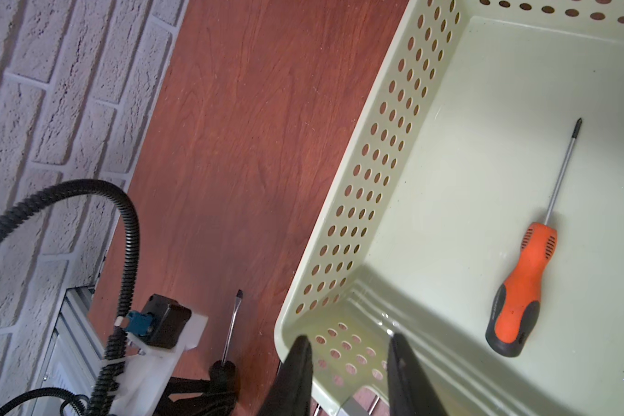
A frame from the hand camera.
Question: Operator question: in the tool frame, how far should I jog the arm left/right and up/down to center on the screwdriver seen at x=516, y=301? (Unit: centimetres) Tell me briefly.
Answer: You'd move 10.1 centimetres right and 6.5 centimetres down.

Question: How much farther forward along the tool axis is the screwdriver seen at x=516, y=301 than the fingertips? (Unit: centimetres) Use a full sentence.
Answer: Projected onto the approach axis, the distance from the fingertips to the screwdriver seen at x=516, y=301 comes to 8.1 centimetres.

